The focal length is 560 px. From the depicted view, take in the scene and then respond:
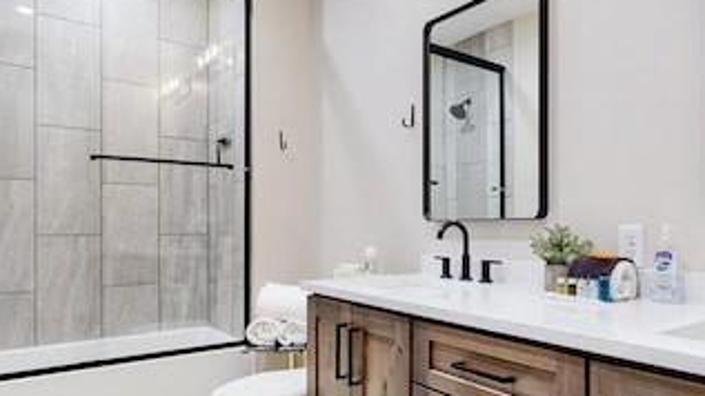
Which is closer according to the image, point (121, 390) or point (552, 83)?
point (552, 83)

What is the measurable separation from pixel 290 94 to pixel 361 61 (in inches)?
21.1

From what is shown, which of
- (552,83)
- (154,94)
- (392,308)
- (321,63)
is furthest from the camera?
(154,94)

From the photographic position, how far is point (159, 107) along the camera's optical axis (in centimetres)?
357

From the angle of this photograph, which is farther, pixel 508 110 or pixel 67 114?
pixel 67 114

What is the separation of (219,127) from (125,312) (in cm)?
117

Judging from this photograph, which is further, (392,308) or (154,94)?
(154,94)

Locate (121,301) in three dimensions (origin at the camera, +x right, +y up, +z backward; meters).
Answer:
(-1.27, -0.60, -3.43)

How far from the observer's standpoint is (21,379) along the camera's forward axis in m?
2.46

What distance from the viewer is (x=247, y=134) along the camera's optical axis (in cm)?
302

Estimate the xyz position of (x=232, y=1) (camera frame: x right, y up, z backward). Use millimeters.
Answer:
(-596, 1030, -3161)

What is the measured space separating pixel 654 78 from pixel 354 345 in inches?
43.8

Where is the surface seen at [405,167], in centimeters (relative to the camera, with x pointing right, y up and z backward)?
(25, 12, -240)

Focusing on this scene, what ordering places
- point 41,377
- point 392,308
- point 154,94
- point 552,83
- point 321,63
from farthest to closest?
1. point 154,94
2. point 321,63
3. point 41,377
4. point 552,83
5. point 392,308

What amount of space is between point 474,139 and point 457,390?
1061mm

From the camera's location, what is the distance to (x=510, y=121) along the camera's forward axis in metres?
1.88

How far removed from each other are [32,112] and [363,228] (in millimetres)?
1974

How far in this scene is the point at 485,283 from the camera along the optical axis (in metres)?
1.90

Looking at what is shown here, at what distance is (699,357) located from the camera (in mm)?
759

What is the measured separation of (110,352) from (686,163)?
2.77m

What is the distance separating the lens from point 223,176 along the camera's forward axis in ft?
10.9

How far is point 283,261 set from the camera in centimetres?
302

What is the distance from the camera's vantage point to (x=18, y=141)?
3.33m
